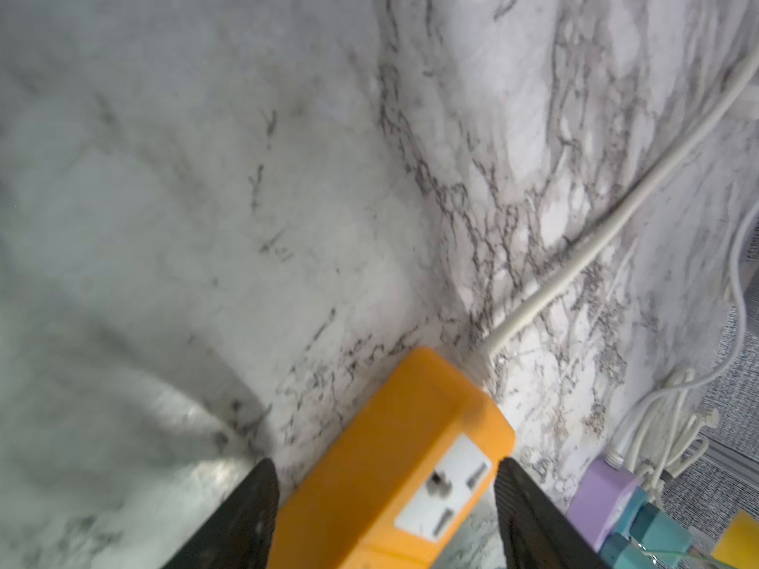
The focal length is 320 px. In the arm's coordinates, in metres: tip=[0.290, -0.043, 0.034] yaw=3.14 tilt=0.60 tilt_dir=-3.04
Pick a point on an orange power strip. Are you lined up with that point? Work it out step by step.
Orange power strip: at (397, 447)
Where the gripper would land if lowered straight down: (346, 427)
Error right in the picture ≈ 0.010 m
Error up in the picture ≈ 0.000 m
Picture right, in the arm's axes = (cos(yaw), sin(yaw)) = (cos(3.14), sin(3.14)) = (-1.000, 0.002)
Picture up, in the arm's axes = (-sin(yaw), cos(yaw)) = (-0.002, -1.000)
Move = error right × picture right + error up × picture up = 0.010 × (-1.000, 0.002) + 0.000 × (-0.002, -1.000) = (-0.010, 0.000) m
Target = tip + move = (0.290, -0.043) + (-0.010, 0.000) = (0.280, -0.043) m
Distance to move = √((-0.010)² + 0.000²) = 0.010 m
Lined up (within 0.02 m)? 0.010 < 0.02, so yes
